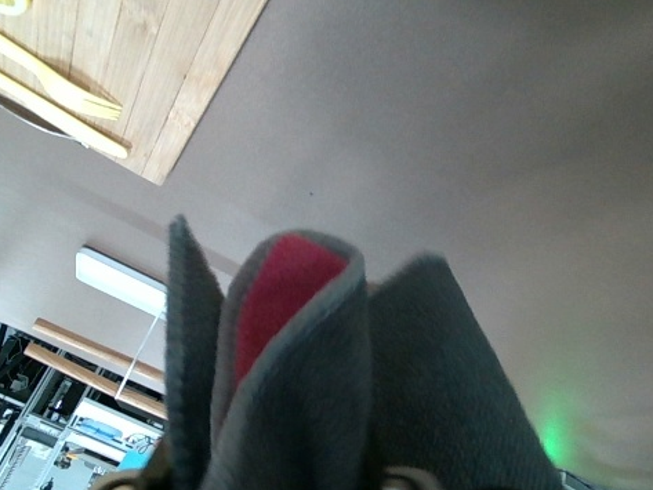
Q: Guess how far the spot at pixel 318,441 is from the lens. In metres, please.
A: 0.118 metres
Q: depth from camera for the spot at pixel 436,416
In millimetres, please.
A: 148 millimetres
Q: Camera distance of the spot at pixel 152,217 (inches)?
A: 20.1 inches
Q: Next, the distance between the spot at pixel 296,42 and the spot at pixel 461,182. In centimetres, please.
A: 13.3 centimetres
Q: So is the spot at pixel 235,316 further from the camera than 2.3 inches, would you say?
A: yes
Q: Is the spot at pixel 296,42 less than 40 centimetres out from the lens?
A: yes
